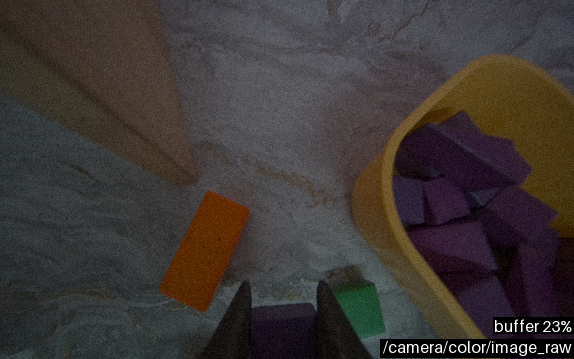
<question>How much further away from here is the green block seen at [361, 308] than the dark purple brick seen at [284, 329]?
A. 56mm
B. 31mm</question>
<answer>A.</answer>
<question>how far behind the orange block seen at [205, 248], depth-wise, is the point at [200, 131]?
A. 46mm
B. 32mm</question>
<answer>A.</answer>
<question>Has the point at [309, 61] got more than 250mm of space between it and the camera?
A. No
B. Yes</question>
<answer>A.</answer>
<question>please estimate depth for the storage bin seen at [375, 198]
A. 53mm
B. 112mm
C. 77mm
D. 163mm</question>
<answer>B.</answer>
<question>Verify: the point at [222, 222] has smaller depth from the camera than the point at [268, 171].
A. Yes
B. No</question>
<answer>A.</answer>
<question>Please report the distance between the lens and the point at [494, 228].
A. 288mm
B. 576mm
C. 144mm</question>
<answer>C.</answer>
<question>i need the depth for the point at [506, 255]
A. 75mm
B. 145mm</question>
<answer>B.</answer>
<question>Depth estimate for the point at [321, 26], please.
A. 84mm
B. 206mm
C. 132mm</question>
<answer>B.</answer>
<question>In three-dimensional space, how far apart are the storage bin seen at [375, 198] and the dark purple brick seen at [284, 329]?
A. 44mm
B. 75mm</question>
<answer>B.</answer>
